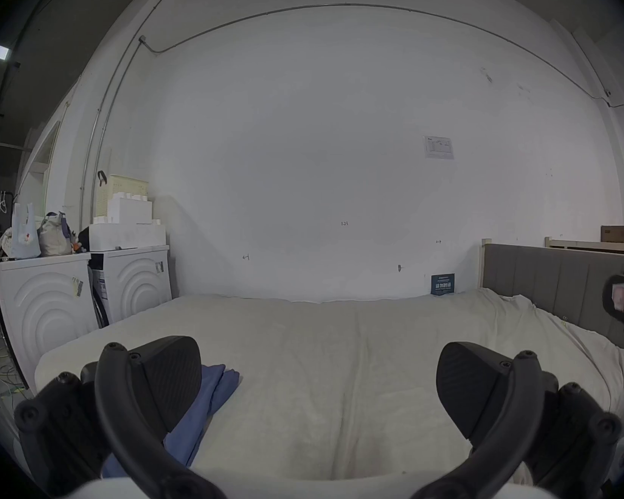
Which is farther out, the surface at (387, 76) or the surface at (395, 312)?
the surface at (387, 76)

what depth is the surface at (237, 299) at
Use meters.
1.2 metres

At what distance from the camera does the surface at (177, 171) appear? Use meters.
1.4 metres

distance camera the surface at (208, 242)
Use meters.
1.4 metres

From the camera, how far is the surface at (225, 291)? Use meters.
1.4 metres

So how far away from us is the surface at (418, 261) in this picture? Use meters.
1.2 metres

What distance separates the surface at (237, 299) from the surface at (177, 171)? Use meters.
1.1 metres

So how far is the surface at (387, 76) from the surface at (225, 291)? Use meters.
1.9 metres

